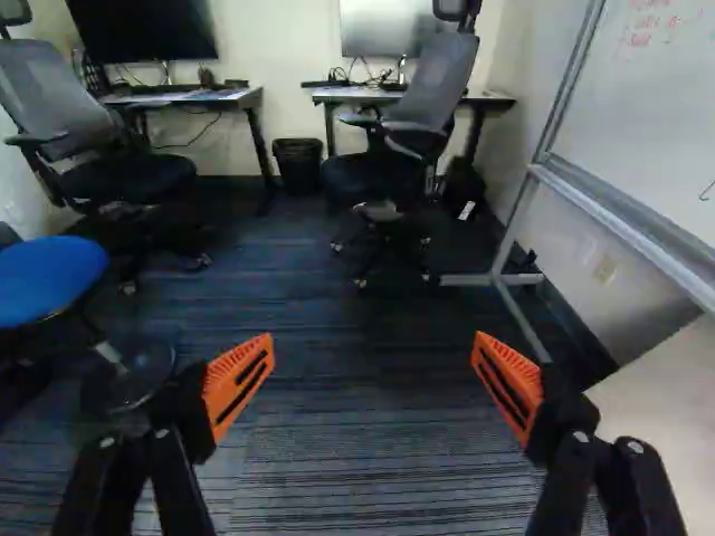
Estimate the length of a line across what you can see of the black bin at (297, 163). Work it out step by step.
True size ≈ 42.6 cm
Endpoints: (297, 139), (297, 194)
Apparent size = 194 − 139 = 55 px
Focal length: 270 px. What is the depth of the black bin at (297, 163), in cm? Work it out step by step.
Distance = focal length × true size / apparent size = 270 × 42.6 / 55 = 209.1 cm
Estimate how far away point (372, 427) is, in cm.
92.3
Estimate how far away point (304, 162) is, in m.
2.090
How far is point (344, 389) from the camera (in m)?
1.023
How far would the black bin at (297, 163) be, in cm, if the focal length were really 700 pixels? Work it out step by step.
Distance = focal length × true size / apparent size = 700 × 42.6 / 55 = 542.2 cm
